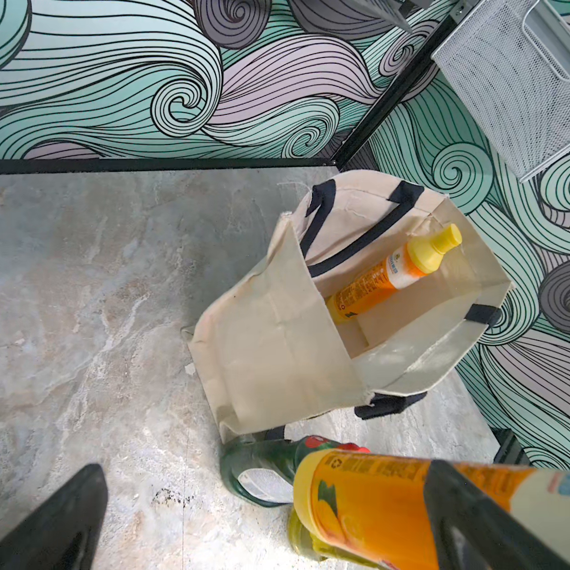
[request] Cutting the print down the middle and keeping only the left piece, would you still have most of the orange yellow-capped plastic bottle located at (388, 276)?
[reply] No.
[request] Which side of the photo is the orange yellow-capped plastic bottle located at (388, 276) on, right or left?
[reply] Right.
